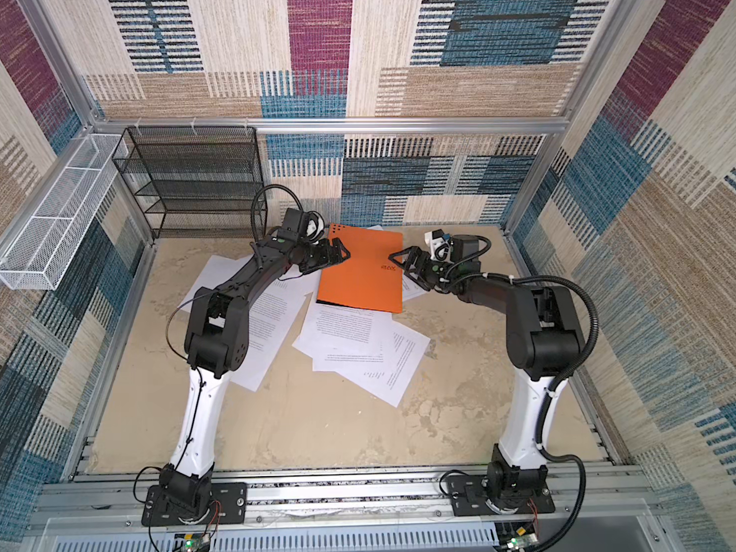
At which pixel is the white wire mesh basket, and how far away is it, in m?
(35, 258), 0.713 m
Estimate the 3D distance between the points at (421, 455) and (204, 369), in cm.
50.7
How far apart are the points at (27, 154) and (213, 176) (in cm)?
45.7
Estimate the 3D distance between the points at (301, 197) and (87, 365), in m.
0.74
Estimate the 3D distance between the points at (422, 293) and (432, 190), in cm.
34.2
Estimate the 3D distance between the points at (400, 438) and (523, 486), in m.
0.24
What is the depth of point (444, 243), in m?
0.96
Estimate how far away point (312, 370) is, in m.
0.93
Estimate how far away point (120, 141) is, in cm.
90.6
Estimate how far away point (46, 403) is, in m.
0.79
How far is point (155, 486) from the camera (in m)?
0.77
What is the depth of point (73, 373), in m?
0.87
